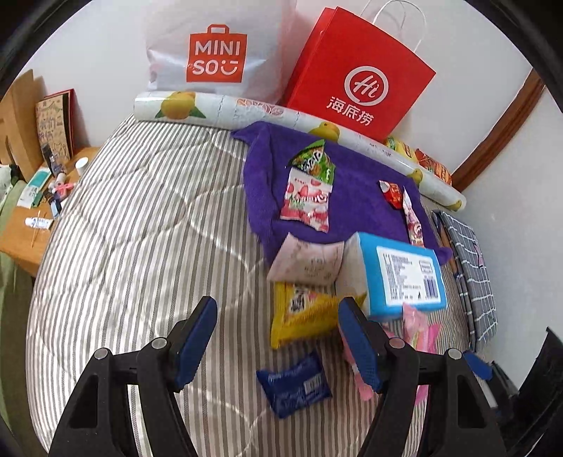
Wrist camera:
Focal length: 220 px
the strawberry packet at pixel (308,202)-the long pink wrapper at pixel (413,225) closer to camera = strawberry packet
the blue box at pixel (401,274) range from camera (inches) = 8.1
the dark blue packet at pixel (293,385) depth estimate (inches) = 6.1
which nearer the yellow bag at pixel (302,315) or the purple cloth at pixel (355,197) = yellow bag
the purple cloth at pixel (355,197) to the green packet at pixel (315,163) dist (inches) = 3.9
farther of the lemon-print roll at pixel (246,109) and the red candy at pixel (392,193) = red candy
